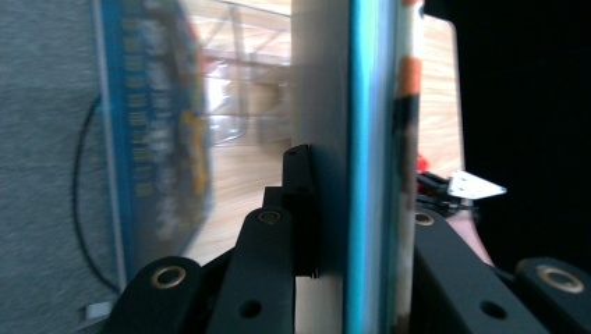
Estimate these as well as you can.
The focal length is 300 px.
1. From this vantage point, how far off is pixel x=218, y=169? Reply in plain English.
440 mm from the camera.
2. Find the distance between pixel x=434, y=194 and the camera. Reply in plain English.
About 588 mm from the camera.
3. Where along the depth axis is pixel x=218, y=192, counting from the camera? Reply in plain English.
I'd say 439 mm.
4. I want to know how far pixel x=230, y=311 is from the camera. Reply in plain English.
Close to 51 mm.
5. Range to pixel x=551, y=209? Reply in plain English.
Close to 995 mm.
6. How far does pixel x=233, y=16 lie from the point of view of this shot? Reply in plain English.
Estimated at 335 mm.
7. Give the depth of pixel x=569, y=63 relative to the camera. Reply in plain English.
It's 982 mm away.
